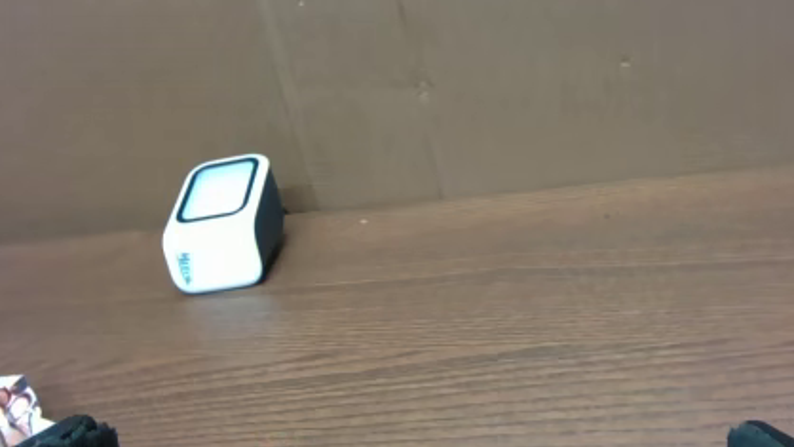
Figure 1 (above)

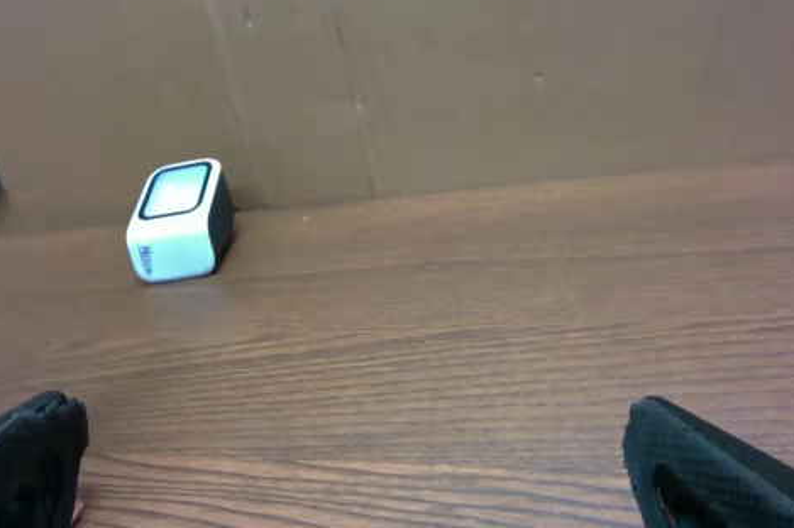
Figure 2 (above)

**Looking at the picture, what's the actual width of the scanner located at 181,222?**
Close to 11.7 centimetres.

